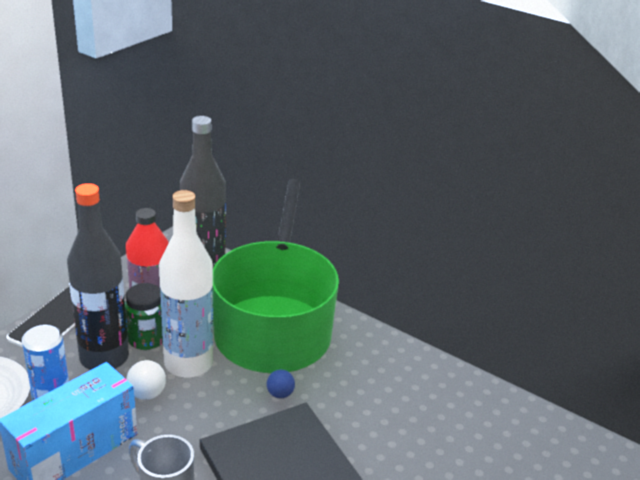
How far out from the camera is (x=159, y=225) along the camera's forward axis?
3.054 metres

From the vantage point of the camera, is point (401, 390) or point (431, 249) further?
point (431, 249)

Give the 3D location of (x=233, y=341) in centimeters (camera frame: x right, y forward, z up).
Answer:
(-13.3, 129.9, -15.6)

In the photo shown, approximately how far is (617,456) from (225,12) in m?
4.239

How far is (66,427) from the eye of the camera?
1.077 meters

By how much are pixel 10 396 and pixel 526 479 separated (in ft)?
2.445

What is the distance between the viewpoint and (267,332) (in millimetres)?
1263

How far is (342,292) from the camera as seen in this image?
279.1 cm

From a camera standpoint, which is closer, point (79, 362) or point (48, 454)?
point (48, 454)

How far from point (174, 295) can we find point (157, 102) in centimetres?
284.6

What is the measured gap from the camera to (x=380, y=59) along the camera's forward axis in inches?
178.25

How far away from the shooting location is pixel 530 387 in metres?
2.468

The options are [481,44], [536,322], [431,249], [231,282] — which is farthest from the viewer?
[481,44]

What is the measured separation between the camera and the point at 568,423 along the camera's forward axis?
126.3 centimetres

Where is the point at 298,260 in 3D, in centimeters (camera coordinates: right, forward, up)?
(-3.6, 141.9, -3.4)

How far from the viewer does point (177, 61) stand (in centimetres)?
432.6

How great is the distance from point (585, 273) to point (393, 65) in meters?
1.903
